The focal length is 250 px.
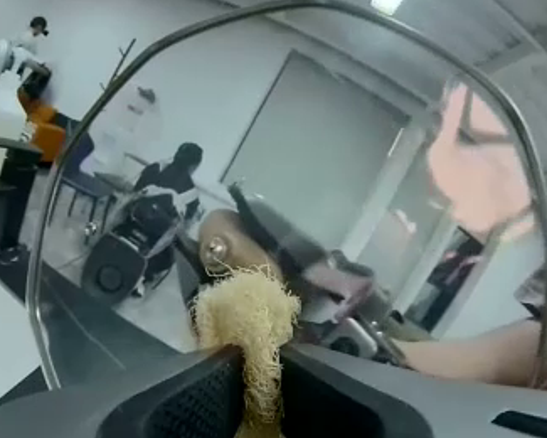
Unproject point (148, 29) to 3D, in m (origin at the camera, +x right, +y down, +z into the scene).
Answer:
(-1.483, -2.337, 2.485)

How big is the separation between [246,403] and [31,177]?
1.432 feet

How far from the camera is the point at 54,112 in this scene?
2.454 m

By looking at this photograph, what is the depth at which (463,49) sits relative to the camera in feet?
5.772

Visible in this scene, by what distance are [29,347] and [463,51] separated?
3041 millimetres

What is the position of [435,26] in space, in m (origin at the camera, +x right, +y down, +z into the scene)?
(1.425, -1.659, 1.716)

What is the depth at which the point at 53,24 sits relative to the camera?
2342mm

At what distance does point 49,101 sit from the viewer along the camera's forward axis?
8.133 feet

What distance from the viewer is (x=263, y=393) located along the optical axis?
0.297 feet

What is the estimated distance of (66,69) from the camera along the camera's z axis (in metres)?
2.450

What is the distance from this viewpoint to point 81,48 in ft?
7.982

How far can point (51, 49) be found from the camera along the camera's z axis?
7.844 ft

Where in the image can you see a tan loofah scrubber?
(248, 312)
